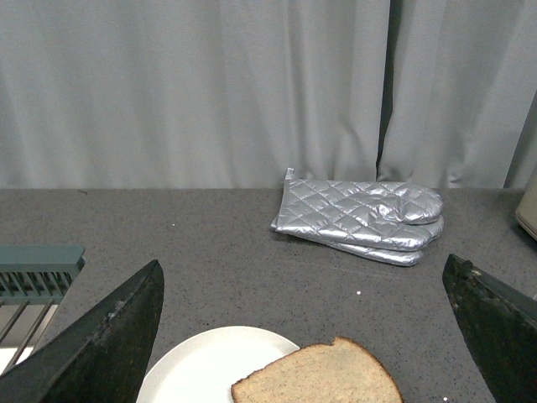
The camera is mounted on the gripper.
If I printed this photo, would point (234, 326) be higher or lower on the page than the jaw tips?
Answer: Lower.
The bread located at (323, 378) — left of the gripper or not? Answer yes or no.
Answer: No.
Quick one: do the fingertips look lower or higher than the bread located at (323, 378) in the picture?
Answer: Higher.
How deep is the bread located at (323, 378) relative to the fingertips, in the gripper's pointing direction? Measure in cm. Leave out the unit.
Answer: 10.9
